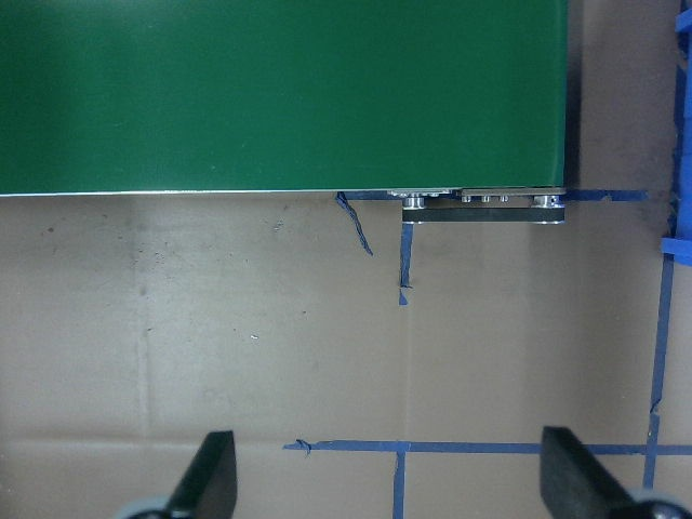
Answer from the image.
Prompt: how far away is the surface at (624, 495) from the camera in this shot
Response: 0.112 metres

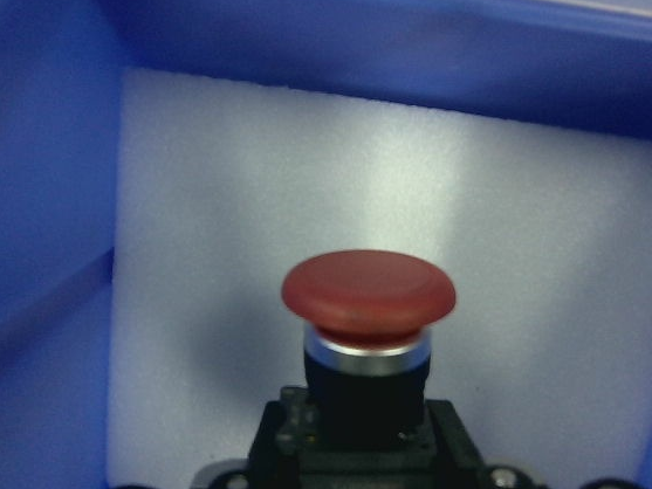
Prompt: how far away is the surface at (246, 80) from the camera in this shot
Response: 0.152 metres

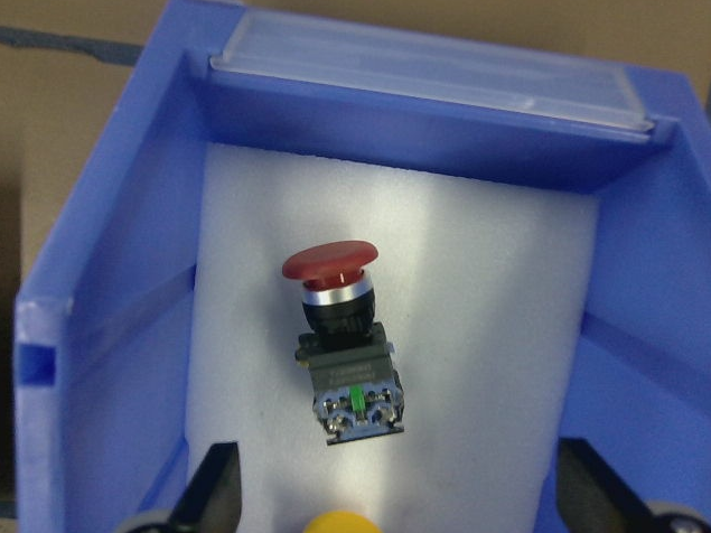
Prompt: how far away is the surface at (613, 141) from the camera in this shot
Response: 0.191 metres

